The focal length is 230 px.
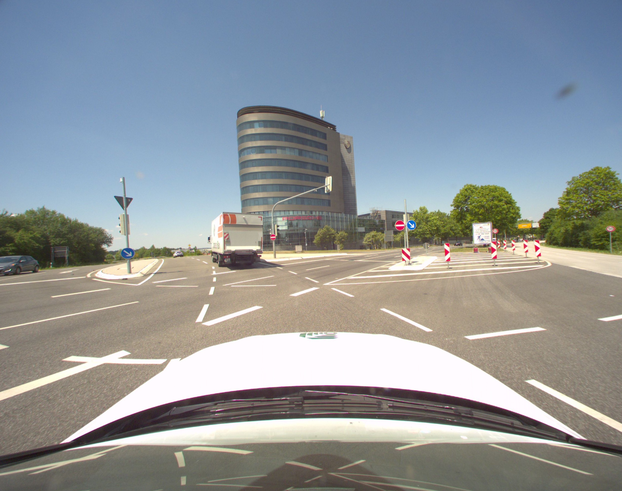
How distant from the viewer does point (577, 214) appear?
123ft

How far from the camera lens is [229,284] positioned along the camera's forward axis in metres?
9.63

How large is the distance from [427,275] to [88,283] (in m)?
15.7

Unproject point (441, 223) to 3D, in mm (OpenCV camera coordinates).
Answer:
(43478, -6961, 79893)

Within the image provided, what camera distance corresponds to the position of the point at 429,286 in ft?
26.5

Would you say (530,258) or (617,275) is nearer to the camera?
(617,275)

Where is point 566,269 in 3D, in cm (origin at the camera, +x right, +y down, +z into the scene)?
(1208, 120, 1119)

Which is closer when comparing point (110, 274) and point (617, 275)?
point (617, 275)

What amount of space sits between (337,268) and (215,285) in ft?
26.5

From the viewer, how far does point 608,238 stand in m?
29.2

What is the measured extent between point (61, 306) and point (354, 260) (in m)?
18.7

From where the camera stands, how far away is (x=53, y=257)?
4297cm

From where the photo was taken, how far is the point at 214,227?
1874cm

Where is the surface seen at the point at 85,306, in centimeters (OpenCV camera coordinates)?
(-630, 169, 639)

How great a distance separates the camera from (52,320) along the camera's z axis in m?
5.21

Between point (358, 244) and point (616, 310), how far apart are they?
69159 millimetres

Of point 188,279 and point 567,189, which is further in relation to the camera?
point 567,189

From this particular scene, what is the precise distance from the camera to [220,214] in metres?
14.7

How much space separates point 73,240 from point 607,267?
74.4m

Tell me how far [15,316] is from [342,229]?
204 feet

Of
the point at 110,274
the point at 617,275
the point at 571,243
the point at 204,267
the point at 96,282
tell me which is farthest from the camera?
the point at 571,243

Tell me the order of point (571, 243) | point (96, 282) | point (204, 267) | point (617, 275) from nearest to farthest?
1. point (617, 275)
2. point (96, 282)
3. point (204, 267)
4. point (571, 243)

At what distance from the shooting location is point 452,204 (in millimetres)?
51848
